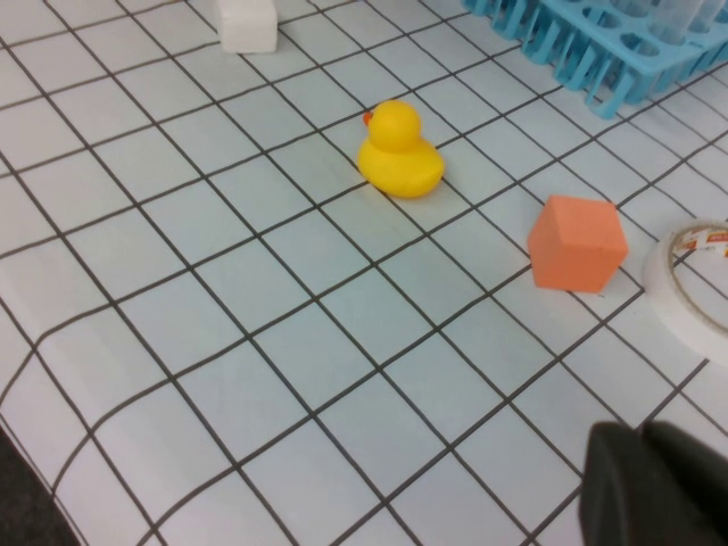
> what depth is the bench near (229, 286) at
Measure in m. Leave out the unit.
0.341
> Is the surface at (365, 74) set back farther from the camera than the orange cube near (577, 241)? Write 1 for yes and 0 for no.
1
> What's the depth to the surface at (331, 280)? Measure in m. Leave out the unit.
0.356
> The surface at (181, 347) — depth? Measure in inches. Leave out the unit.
12.4
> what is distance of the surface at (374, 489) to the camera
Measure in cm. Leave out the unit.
29.2
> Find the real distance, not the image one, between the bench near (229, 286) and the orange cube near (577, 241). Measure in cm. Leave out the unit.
17.8
